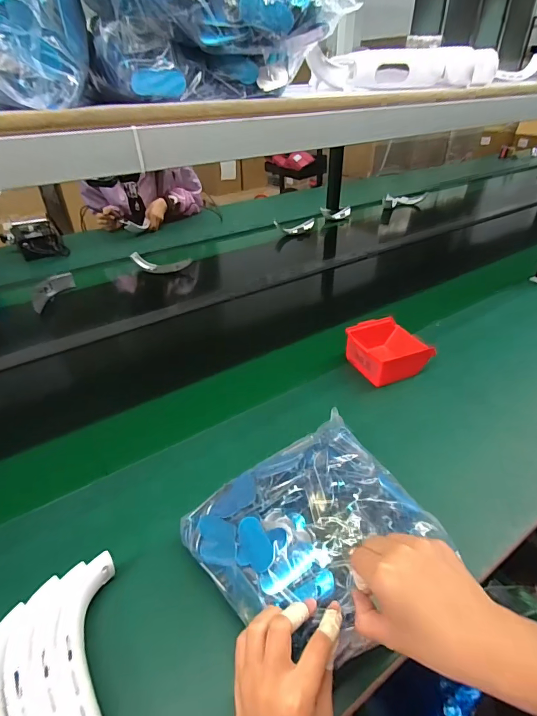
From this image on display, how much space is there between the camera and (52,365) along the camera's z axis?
1.82 m

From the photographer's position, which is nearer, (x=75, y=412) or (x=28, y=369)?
(x=28, y=369)

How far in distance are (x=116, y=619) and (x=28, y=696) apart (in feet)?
0.33

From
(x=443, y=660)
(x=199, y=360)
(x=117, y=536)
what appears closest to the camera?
(x=443, y=660)

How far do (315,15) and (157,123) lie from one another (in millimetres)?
211

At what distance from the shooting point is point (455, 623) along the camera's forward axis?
0.25 m

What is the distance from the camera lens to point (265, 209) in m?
1.60

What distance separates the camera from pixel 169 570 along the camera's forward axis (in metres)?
0.47

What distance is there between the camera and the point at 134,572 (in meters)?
0.46

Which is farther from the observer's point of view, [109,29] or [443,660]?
[109,29]

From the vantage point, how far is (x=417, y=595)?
0.27m

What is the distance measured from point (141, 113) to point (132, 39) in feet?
0.23

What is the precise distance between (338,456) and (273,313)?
163.0cm

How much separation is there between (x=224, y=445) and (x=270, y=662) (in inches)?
12.68

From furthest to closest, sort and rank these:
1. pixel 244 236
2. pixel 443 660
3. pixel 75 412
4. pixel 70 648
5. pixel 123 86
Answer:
pixel 75 412
pixel 244 236
pixel 123 86
pixel 70 648
pixel 443 660

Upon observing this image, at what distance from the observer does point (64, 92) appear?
0.35 m

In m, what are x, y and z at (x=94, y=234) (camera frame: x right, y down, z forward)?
(-0.640, -0.456, 1.429)

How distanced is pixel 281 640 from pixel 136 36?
55.3 cm

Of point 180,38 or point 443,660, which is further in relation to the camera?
point 180,38

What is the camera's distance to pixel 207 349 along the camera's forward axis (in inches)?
91.25

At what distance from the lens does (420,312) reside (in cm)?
95.9

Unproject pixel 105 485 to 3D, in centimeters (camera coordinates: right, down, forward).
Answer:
(-22.0, 17.2, 52.2)

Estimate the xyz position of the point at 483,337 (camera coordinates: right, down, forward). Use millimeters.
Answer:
(489, -46, 882)
